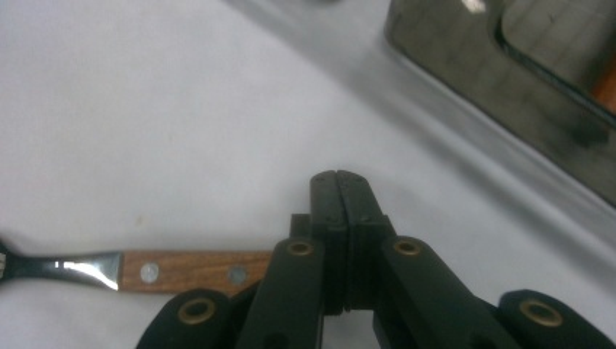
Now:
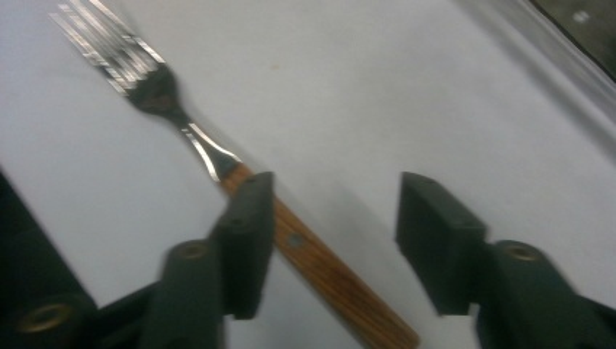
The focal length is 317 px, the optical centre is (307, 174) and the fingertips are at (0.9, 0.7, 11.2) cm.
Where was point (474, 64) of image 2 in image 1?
[393, 173]
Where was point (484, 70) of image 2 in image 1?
[407, 179]
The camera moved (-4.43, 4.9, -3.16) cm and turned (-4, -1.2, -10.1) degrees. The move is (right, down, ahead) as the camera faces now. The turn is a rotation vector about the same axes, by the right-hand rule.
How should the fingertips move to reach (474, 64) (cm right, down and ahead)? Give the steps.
Match in image 1: (393, 173)
Lens distortion: small
With the camera's turn undone = (393, 173) rotated by (4, 1.2, 10.1) degrees = (401, 167)
Shift in y = 167 - 64 = 103 px
Pixels from centre = 167 - 174 = -7 px
Depth = (focal length * move down - pixels from centre * move ahead) / shift = (317 * 4.9 - (-7) * (-3.16)) / 103 = (1553.3 - 22.12) / 103 = 1531.18 / 103 = 14.9 cm
Right of the camera = (x - centre x) * depth / focal length = (474 - 307) * 14.9 / 317 = 7.8 cm
Down from the camera = (y - centre y) * depth / focal length = (64 - 174) * 14.9 / 317 = -5.2 cm
Offset = (right, down, depth) - fingertips = (7.8, -5.2, 14.9) - (0.9, 0.7, 11.2) = (6.9, -5.9, 3.7) cm
Between the fingers? no
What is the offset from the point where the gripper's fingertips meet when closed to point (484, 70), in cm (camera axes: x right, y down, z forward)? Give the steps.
Match in image 1: (407, 179)
Lens distortion: small
With the camera's turn undone = (407, 179) rotated by (4, 1.2, 10.1) degrees = (414, 175)
Shift in y = 175 - 70 = 105 px
Pixels from centre = 175 - 174 = 1 px
Depth = (focal length * move down - pixels from centre * move ahead) / shift = (317 * 4.9 - 1 * (-3.16)) / 105 = (1553.3 - (-3.16)) / 105 = 1556.46 / 105 = 14.8 cm
Right of the camera = (x - centre x) * depth / focal length = (484 - 307) * 14.8 / 317 = 8.3 cm
Down from the camera = (y - centre y) * depth / focal length = (70 - 174) * 14.8 / 317 = -4.9 cm
Offset = (right, down, depth) - fingertips = (8.3, -4.9, 14.8) - (0.9, 0.7, 11.2) = (7.4, -5.6, 3.6) cm
Between the fingers? no
